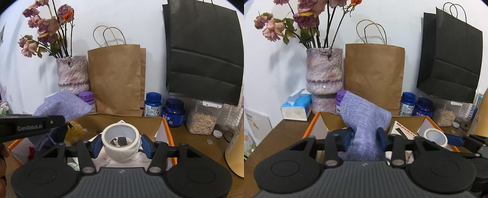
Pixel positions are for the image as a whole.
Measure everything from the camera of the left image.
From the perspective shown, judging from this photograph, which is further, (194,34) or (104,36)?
(104,36)

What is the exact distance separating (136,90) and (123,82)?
4.7 centimetres

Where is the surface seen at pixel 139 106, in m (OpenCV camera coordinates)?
(0.057, -0.012, 0.375)

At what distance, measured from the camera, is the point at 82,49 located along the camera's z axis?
1.396ft

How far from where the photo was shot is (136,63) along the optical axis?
33.3 centimetres

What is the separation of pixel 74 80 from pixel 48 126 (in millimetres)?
303

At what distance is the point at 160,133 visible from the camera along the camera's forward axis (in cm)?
27.2

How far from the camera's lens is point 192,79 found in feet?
0.830

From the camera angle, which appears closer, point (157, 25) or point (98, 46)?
point (157, 25)

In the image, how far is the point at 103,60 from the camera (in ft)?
1.176

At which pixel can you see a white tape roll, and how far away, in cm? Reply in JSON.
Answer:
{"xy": [122, 150], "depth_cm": 11.5}

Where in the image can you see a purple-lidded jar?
(88,99)

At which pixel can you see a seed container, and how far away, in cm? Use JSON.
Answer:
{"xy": [201, 120], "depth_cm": 29.2}

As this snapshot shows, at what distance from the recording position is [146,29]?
1.070 feet

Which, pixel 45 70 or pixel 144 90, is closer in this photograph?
pixel 144 90

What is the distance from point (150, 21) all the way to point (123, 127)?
391 mm

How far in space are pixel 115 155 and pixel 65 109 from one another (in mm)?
114

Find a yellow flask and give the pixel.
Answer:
(236,149)

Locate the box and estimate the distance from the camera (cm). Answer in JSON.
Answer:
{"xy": [167, 129], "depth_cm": 22.9}

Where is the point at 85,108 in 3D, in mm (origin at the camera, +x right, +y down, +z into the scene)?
(-71, -4, 209)

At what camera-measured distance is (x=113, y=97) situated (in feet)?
1.254

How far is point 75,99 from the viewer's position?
20.3 cm
